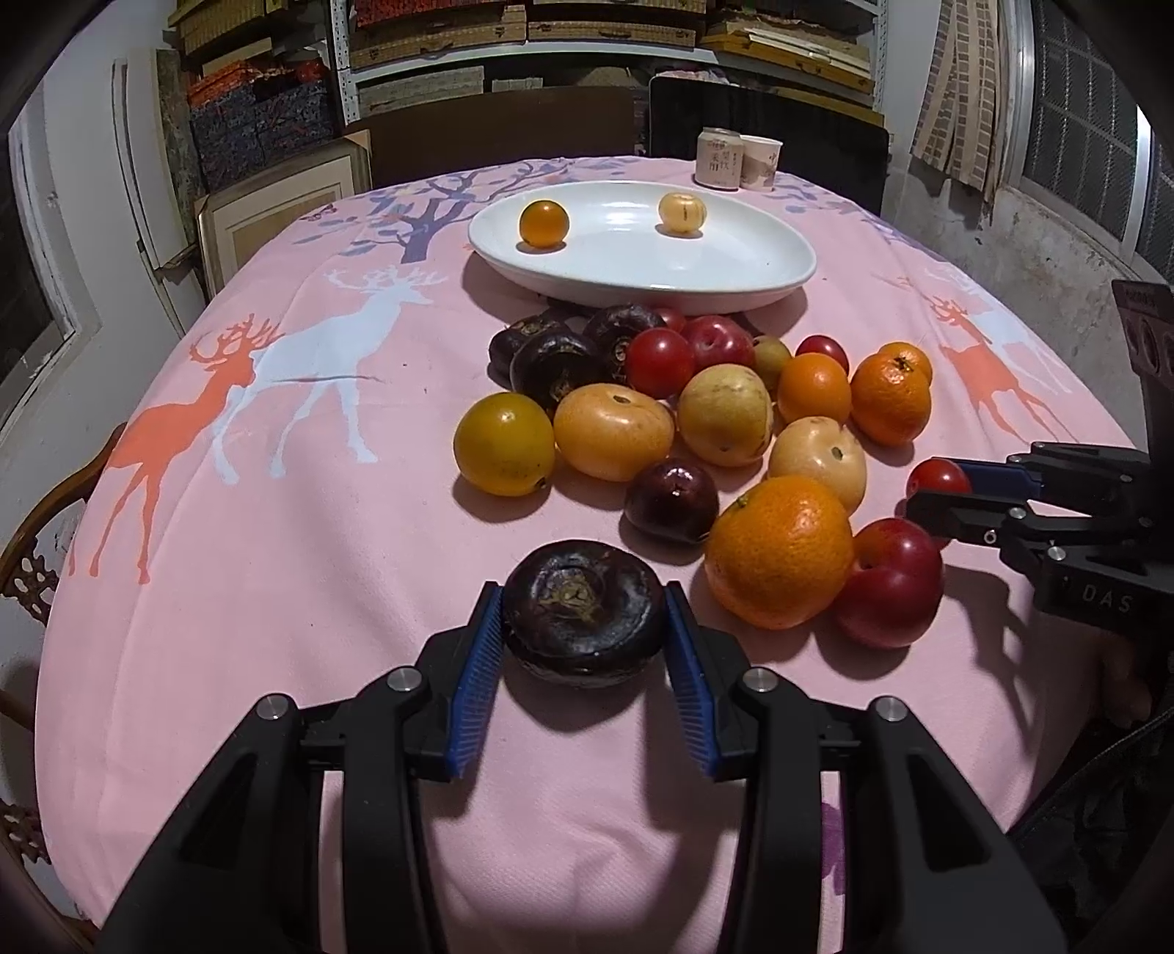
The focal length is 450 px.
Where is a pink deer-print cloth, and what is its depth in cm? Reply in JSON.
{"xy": [283, 528], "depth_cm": 15.6}
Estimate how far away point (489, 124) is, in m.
1.022
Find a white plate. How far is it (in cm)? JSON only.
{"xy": [743, 260], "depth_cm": 31.2}
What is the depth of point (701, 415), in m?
0.159
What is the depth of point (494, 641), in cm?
10.8
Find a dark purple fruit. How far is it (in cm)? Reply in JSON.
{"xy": [580, 604], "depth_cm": 10.8}
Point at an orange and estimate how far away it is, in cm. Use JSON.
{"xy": [780, 558], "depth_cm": 11.0}
